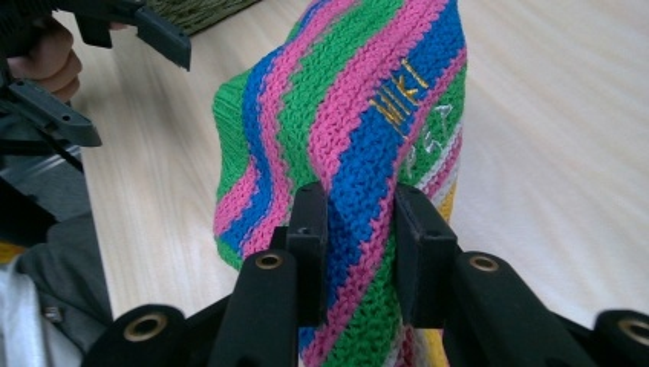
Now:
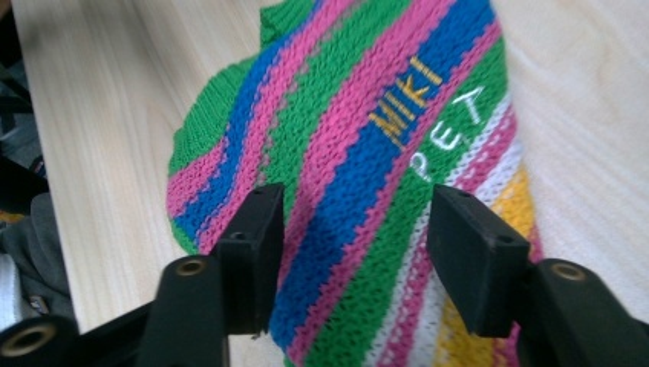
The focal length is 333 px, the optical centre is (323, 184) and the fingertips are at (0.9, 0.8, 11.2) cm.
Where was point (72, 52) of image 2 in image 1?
[113, 118]
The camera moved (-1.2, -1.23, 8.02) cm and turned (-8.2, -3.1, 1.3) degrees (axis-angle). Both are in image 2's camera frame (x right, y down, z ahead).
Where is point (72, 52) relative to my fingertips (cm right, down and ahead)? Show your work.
In image 1: (113, 118)
Lens distortion: small
With the camera's turn undone = (113, 118) rotated by (8.2, 3.1, -1.3) degrees = (128, 74)
Shift in x = 128 - 72 = 56 px
Pixels from centre = 128 - 323 = -195 px
Depth = (focal length * move right - pixels from centre * move ahead) / shift = (333 * (-1.2) - (-195) * 8.02) / 56 = (-399.6 - (-1563.9)) / 56 = 1164.3 / 56 = 20.8 cm
Right of the camera = (x - centre x) * depth / focal length = (72 - 323) * 20.8 / 333 = -15.7 cm
Down from the camera = (y - centre y) * depth / focal length = (52 - 184) * 20.8 / 333 = -8.2 cm
Offset = (right, down, depth) - fingertips = (-15.7, -8.2, 20.8) - (0.9, 0.8, 11.2) = (-16.6, -9.0, 9.6) cm
Between the fingers? no
